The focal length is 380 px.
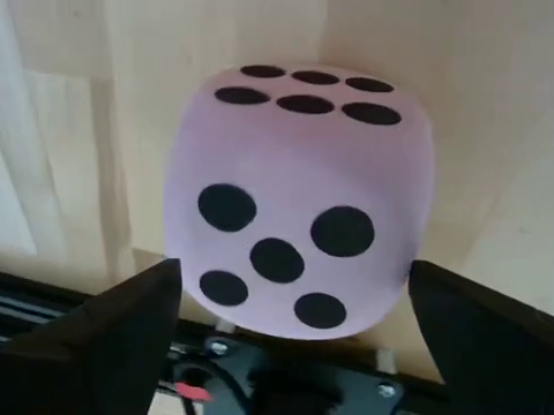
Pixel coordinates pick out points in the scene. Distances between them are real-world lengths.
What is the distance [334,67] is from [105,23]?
0.330ft

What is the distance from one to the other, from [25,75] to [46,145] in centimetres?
3.7

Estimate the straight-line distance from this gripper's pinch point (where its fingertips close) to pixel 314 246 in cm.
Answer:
1.3

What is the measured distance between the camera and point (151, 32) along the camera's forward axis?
158 millimetres

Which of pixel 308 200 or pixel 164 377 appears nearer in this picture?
pixel 308 200

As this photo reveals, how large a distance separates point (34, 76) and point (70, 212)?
80mm

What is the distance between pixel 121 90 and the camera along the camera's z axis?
17.3 cm

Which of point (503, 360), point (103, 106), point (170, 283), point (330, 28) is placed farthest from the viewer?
point (103, 106)

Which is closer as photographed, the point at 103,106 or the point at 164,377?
the point at 103,106

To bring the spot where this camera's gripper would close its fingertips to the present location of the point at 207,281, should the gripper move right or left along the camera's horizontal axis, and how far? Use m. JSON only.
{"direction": "left", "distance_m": 0.026}

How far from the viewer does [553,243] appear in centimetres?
18.2

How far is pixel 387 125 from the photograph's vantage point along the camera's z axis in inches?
4.35

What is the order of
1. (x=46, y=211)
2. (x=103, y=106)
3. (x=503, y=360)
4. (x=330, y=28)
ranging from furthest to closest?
(x=46, y=211) > (x=103, y=106) > (x=330, y=28) > (x=503, y=360)

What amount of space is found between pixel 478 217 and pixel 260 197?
0.128 metres

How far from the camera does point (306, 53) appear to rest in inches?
6.06

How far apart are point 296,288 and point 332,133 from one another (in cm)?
4.5

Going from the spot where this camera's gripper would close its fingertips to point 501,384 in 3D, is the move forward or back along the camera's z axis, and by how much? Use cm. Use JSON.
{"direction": "back", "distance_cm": 3.6}

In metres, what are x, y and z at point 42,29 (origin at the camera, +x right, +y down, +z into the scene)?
(-0.107, -0.081, 0.163)

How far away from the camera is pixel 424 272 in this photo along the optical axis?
0.101m

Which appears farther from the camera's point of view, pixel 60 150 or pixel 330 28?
pixel 60 150

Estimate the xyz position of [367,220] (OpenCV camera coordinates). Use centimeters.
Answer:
(2.4, 0.4, 10.0)

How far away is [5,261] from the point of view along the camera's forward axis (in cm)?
24.9

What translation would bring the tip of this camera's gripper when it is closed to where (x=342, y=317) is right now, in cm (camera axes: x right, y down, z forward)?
(1.5, 1.3, 0.2)

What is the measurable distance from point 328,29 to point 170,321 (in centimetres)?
12.2

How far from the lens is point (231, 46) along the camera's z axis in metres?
0.156

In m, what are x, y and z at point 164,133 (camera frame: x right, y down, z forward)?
(-0.056, -0.037, 0.181)

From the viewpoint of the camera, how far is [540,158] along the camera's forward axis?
0.163 m
